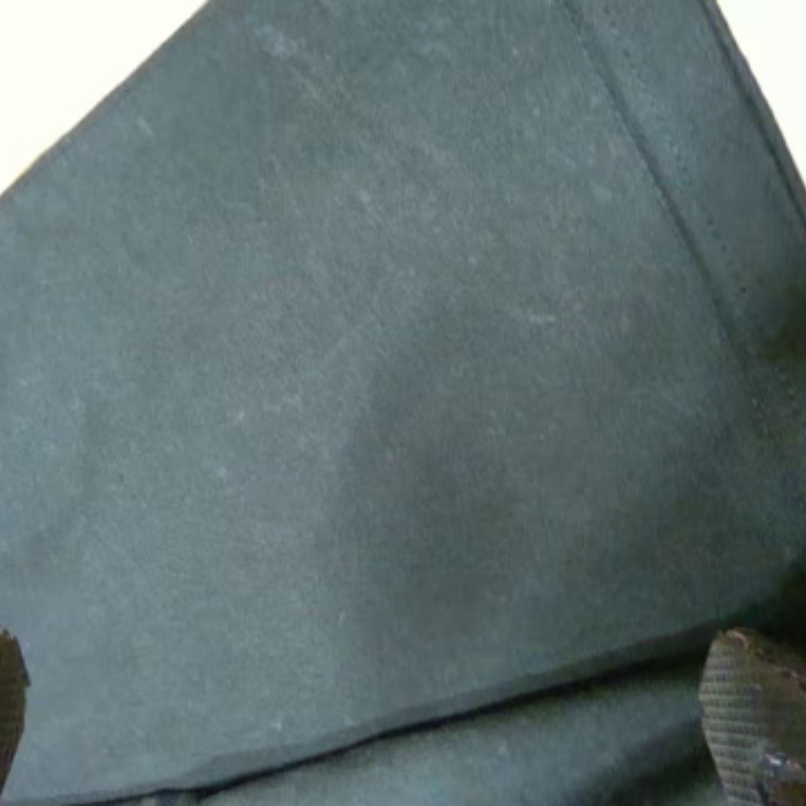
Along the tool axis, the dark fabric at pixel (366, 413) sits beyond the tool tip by 8.3 cm.
